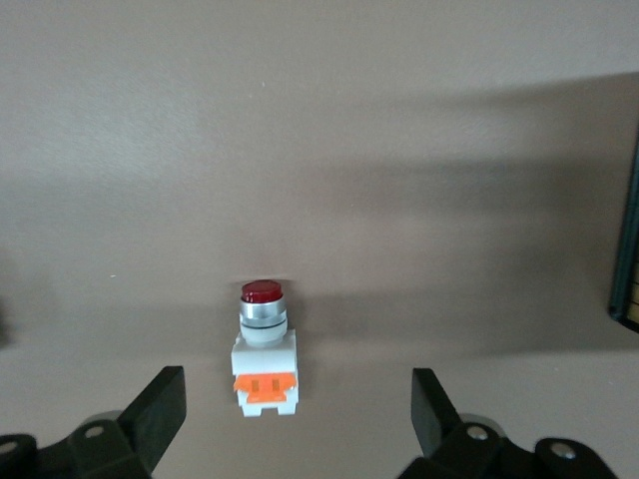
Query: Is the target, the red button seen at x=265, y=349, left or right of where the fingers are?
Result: left
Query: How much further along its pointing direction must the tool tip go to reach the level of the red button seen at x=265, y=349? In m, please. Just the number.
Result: 0.061
